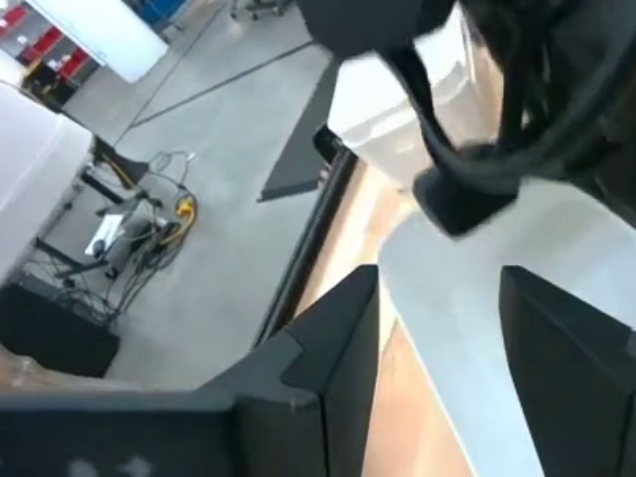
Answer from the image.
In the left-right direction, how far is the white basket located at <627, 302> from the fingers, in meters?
Right: 0.134 m
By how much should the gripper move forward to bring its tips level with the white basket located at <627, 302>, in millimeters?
180 mm
